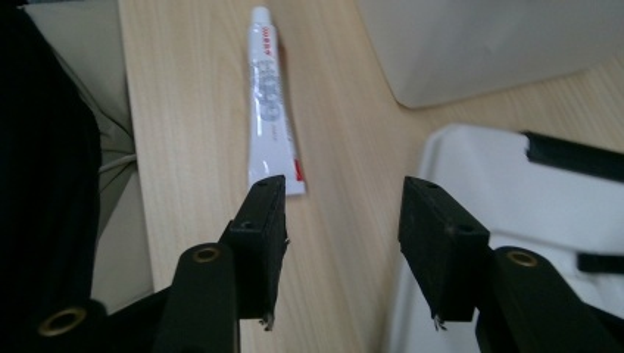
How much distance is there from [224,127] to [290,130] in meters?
0.045

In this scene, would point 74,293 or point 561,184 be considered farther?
point 74,293

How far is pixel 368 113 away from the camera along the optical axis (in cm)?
22.1

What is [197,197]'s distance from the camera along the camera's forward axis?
201mm

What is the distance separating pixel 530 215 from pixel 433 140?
0.219 ft

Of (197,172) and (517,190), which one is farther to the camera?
(197,172)

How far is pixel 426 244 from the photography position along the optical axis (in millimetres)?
82

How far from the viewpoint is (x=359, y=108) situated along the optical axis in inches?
8.74

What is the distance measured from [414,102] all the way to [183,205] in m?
0.161

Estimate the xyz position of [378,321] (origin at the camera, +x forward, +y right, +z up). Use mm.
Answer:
(182, 39, -83)

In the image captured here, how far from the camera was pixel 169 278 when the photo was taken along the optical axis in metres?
0.186

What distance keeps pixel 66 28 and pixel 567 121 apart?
0.451 m

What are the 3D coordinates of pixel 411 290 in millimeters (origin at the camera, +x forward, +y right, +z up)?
(188, 59, -67)

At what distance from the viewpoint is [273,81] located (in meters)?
0.206

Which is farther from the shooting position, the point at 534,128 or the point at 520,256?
the point at 534,128

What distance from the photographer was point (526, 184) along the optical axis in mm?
179

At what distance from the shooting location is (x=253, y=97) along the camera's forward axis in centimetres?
20.5

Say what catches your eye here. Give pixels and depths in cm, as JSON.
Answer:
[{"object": "lid", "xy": [515, 191], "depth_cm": 17.8}, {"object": "tube", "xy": [268, 103], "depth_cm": 20.2}]
